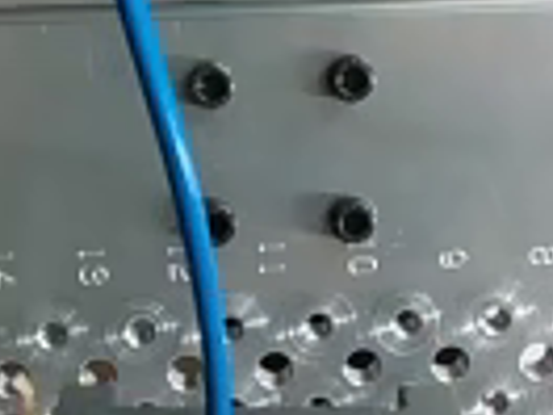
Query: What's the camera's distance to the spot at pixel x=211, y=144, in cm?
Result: About 27.3 centimetres
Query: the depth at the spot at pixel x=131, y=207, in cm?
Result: About 27.5 centimetres
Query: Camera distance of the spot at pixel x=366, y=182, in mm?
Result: About 276 millimetres
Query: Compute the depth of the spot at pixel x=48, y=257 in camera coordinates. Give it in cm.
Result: About 27.7 centimetres
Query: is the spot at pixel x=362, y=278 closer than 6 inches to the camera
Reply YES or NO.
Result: NO
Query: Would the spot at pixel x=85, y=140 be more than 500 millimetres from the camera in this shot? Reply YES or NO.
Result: NO
